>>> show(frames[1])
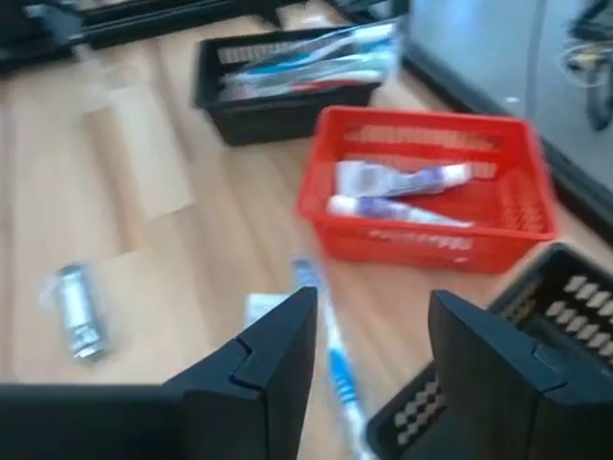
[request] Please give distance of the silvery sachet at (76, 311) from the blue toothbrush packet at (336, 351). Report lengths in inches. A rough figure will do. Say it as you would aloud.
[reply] Seven inches
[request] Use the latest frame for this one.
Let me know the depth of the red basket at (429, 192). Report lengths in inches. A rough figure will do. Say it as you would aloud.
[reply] Twelve inches
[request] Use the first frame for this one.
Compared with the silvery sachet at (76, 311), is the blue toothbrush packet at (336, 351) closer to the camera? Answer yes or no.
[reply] Yes
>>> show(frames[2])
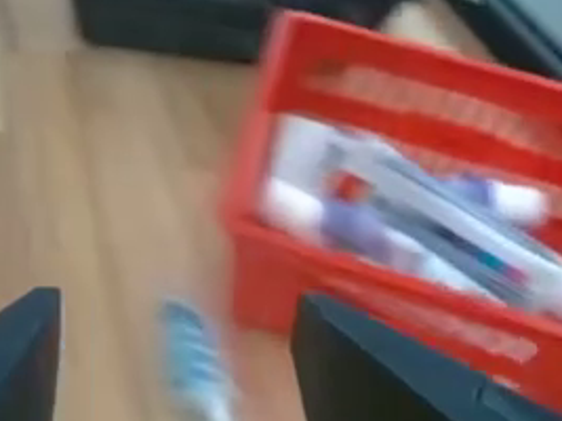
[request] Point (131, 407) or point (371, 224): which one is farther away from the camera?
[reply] Point (371, 224)
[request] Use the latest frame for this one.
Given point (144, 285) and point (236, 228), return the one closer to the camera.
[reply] Point (236, 228)
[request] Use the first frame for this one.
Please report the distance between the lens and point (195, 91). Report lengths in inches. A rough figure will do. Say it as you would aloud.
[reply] Fourteen inches
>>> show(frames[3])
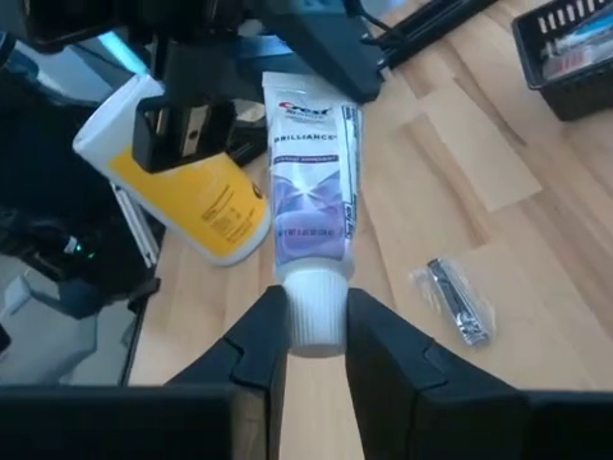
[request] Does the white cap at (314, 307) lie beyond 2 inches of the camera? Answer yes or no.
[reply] Yes
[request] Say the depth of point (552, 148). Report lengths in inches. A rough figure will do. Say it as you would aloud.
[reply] Thirteen inches
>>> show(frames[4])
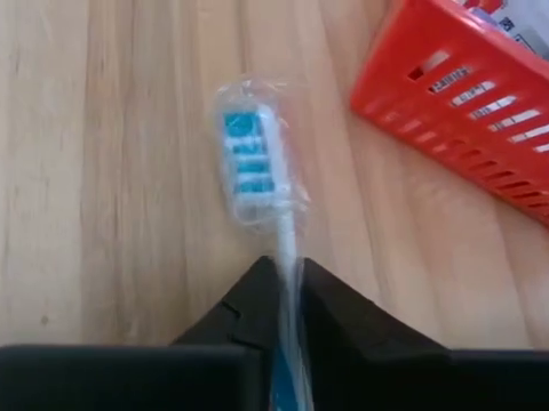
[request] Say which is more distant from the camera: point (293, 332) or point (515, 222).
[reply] Point (515, 222)
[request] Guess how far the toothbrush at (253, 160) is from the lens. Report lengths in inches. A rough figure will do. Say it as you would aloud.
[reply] Four inches
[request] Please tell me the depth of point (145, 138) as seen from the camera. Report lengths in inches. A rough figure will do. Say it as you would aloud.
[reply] Four inches
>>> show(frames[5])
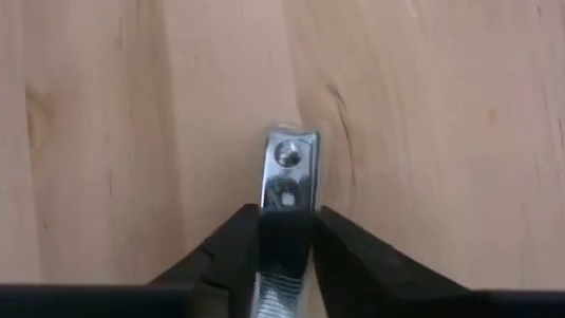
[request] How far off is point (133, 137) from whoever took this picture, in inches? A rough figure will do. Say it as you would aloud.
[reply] Four inches
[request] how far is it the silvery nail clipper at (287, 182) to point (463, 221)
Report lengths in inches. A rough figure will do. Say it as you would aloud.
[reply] Two inches
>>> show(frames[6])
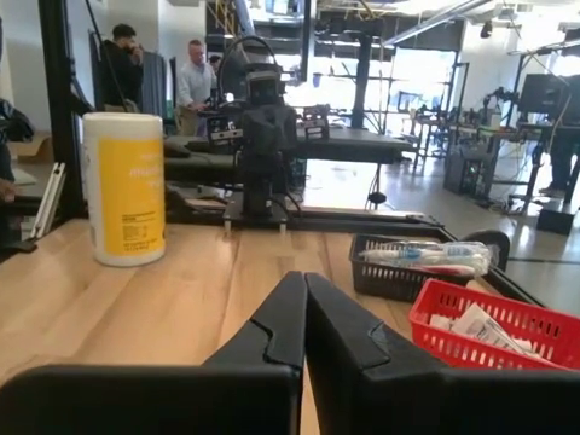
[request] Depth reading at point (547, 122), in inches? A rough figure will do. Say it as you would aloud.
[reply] One hundred sixty-one inches
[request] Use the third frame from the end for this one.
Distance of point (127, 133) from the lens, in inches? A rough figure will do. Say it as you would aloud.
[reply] Four inches
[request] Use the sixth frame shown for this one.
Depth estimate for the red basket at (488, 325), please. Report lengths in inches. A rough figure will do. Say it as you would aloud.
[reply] Sixteen inches
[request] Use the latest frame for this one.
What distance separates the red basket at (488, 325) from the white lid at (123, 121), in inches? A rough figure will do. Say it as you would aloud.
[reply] Nineteen inches
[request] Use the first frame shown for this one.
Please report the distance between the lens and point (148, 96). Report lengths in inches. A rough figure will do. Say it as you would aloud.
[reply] Eighteen inches
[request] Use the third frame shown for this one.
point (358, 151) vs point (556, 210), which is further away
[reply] Point (556, 210)
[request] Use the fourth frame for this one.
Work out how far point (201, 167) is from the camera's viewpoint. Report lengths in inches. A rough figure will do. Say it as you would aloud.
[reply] Four inches
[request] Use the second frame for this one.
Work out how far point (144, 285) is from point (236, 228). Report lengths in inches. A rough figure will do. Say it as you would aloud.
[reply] Two inches
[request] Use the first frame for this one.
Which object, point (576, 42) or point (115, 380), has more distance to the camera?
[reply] Point (576, 42)
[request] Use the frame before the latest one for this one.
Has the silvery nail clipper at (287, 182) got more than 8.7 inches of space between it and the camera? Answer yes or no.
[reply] No
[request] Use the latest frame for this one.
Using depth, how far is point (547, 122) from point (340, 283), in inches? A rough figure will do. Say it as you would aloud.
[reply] One hundred seventy-seven inches
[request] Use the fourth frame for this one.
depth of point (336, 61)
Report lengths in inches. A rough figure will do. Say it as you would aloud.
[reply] Five inches
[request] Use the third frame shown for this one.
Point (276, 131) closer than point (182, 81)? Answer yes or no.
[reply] Yes
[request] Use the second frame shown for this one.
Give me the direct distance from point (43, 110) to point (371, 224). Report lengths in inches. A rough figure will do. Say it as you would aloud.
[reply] Five inches
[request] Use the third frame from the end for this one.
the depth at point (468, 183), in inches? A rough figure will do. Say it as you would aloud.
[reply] Five inches
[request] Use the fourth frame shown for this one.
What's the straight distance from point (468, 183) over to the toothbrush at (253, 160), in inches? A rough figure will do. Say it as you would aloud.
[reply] Three inches
